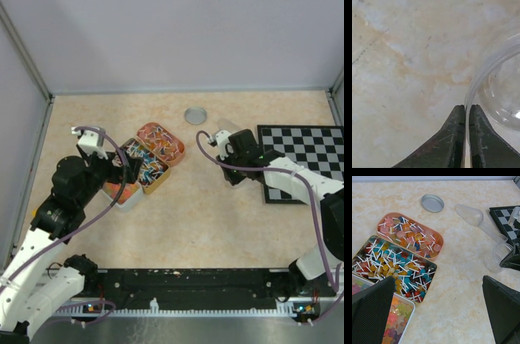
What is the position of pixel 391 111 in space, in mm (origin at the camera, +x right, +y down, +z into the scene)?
(-30, 18, 217)

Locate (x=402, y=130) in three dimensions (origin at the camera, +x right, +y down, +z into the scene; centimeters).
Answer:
(-2.3, 3.3, 22.0)

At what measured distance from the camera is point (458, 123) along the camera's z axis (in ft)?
0.386

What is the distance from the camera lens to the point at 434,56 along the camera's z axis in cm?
20.3

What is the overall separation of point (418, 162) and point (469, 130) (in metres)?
0.034

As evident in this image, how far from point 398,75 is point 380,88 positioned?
0.050 ft

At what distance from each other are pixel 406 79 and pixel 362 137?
0.176 feet

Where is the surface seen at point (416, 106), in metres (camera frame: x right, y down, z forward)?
(-0.013, 0.015, 0.214)

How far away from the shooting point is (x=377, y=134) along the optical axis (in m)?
0.223

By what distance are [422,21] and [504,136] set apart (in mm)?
98

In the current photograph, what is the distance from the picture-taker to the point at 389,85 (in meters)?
0.211

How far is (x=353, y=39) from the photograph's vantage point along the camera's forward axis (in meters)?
0.205

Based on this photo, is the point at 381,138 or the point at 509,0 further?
the point at 381,138

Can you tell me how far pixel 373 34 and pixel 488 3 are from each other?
77 mm

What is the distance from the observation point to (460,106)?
144 millimetres

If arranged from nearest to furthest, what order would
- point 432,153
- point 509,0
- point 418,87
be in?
point 432,153 → point 509,0 → point 418,87

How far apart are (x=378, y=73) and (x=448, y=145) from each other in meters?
0.125

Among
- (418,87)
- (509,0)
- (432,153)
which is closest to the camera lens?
(432,153)

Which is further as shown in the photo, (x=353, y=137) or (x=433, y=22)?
(x=353, y=137)

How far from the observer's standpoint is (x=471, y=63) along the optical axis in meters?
0.201

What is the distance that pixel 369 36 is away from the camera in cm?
20.3

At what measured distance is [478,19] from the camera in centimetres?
19.3
